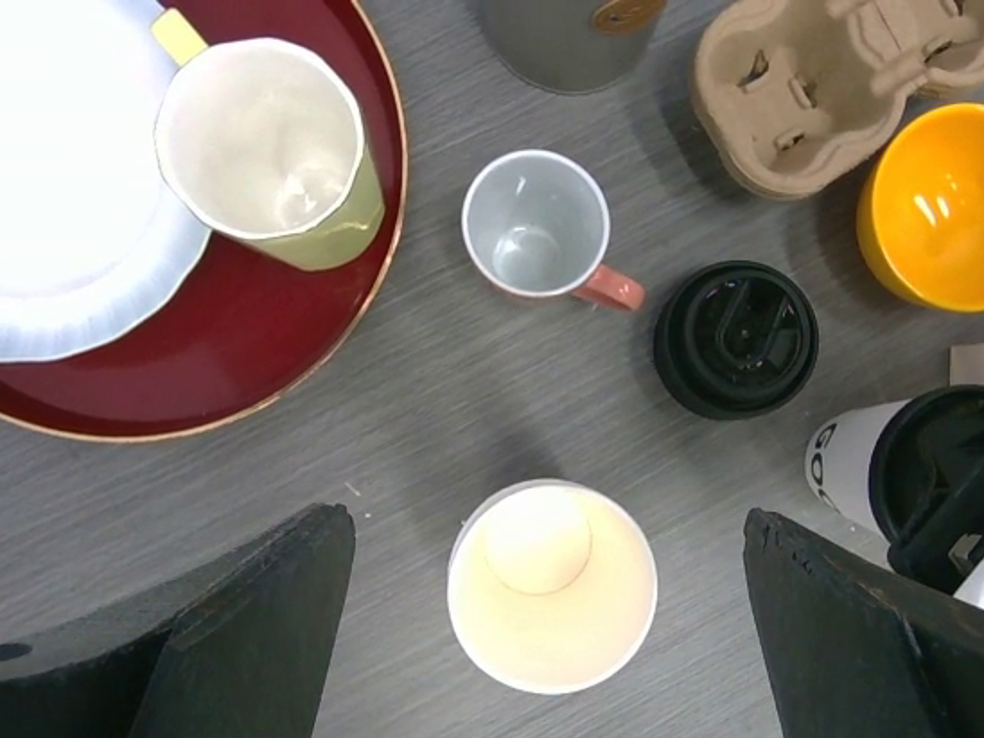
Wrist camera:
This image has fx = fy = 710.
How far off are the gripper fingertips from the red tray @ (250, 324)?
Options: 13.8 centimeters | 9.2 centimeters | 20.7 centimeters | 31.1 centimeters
31.1 centimeters
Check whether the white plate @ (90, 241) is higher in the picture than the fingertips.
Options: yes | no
yes
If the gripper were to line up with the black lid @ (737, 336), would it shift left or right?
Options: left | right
right
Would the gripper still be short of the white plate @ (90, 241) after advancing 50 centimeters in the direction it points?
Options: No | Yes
No
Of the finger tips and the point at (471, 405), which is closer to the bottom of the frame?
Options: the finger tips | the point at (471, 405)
the finger tips
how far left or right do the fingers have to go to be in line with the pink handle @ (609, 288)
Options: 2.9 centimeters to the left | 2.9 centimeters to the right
2.9 centimeters to the right
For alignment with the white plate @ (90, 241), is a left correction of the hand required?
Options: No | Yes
Yes
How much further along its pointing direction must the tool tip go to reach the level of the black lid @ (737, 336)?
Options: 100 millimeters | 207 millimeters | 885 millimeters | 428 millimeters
207 millimeters
